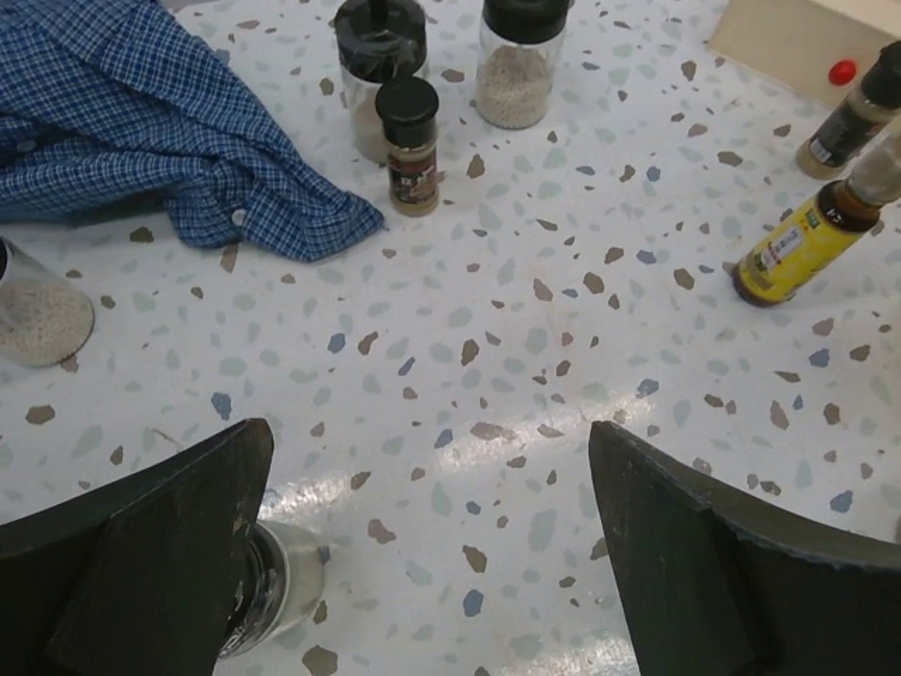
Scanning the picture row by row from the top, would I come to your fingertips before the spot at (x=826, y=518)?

Yes.

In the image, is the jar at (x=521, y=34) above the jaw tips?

Yes.

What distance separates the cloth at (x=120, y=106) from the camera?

Its depth is about 39.6cm.

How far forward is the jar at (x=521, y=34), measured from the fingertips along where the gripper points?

33.7cm in the pointing direction.

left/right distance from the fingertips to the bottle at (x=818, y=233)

Close to 23.0cm to the right.

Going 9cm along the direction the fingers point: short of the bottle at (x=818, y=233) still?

yes

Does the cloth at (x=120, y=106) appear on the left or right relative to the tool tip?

Going by the photo, left.

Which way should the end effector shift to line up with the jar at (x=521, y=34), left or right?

Easy: right.

